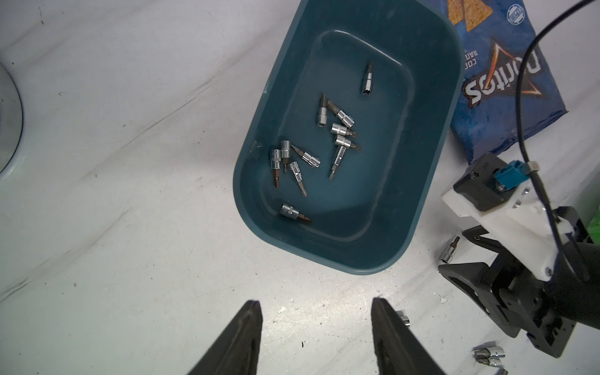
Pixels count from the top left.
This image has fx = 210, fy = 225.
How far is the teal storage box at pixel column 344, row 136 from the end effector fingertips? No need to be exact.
0.19 metres
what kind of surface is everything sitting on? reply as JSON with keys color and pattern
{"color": "white", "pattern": "marbled"}
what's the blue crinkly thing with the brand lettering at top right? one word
Bag
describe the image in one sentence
A wrist camera looks down on a pale marbled surface with a container holding several small metal driver bits, a blue chip bag beside it, and another robot gripper at the right near a loose bit.
